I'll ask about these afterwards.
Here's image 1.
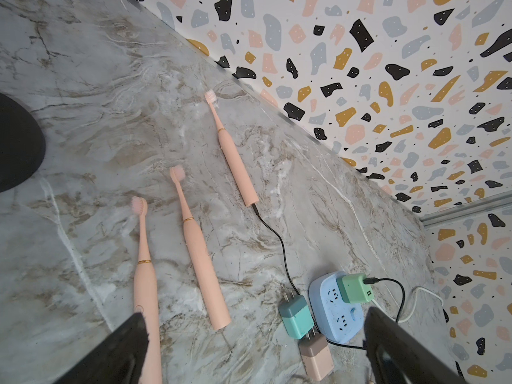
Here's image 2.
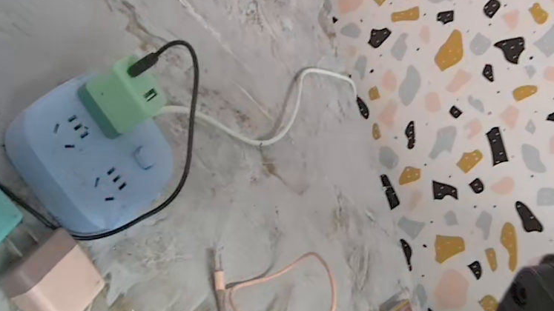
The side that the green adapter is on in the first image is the right.
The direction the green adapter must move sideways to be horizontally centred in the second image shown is right.
